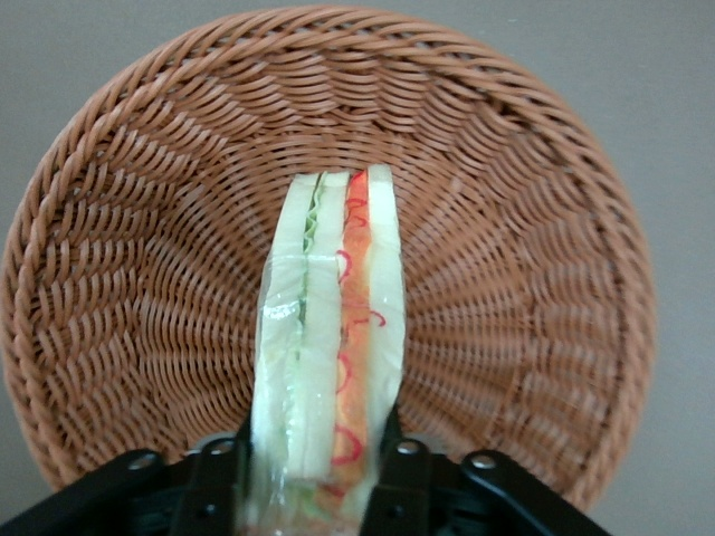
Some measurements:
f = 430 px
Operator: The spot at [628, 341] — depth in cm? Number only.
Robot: 19.4
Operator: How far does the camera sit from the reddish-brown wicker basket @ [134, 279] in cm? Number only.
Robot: 23.4
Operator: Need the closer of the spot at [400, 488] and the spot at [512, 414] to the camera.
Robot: spot at [400, 488]
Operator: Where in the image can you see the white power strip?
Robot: Not in the image
